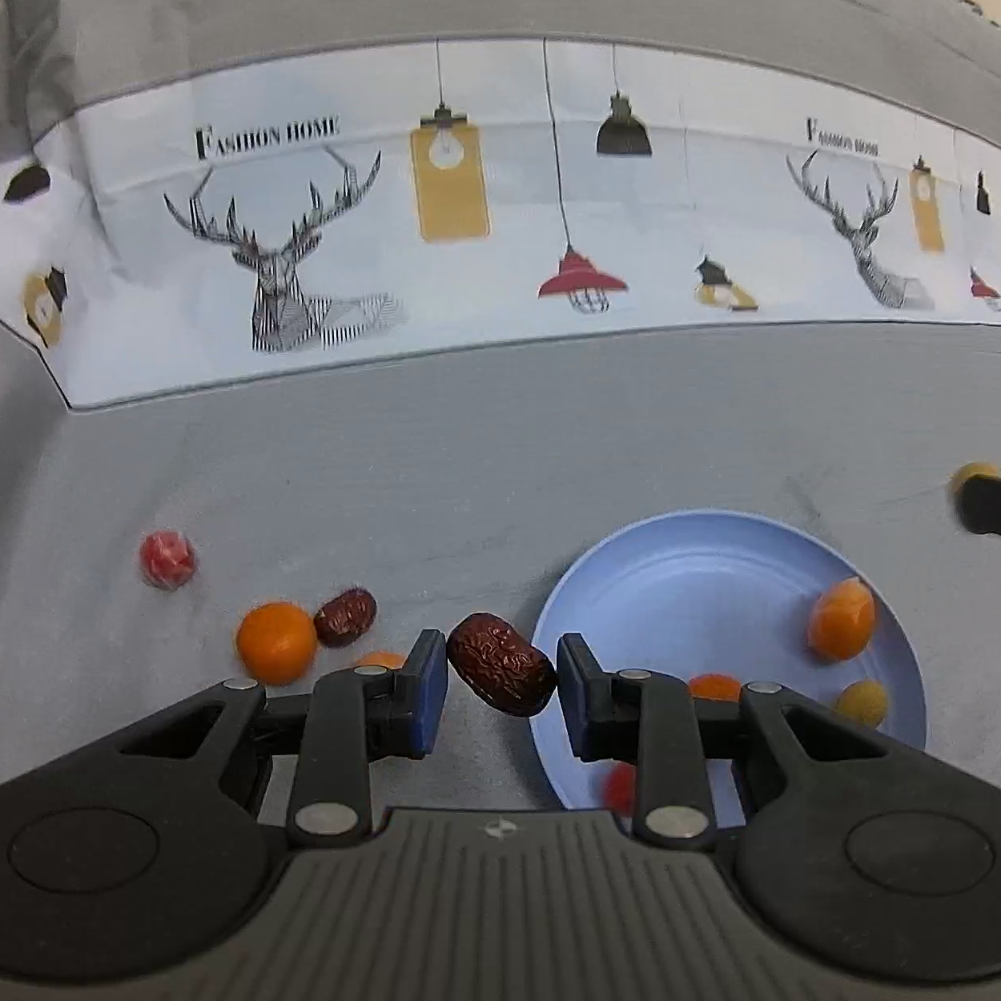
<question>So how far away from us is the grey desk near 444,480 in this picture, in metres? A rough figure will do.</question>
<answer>0.35 metres</answer>
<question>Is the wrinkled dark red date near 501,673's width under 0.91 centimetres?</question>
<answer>No</answer>
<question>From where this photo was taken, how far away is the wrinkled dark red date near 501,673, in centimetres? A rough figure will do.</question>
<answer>14 centimetres</answer>
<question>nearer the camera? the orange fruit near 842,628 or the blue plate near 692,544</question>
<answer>The orange fruit</answer>
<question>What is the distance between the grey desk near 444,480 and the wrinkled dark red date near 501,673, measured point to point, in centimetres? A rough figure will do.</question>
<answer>21 centimetres</answer>
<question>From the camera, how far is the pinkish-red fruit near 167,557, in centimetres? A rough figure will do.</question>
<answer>27 centimetres</answer>
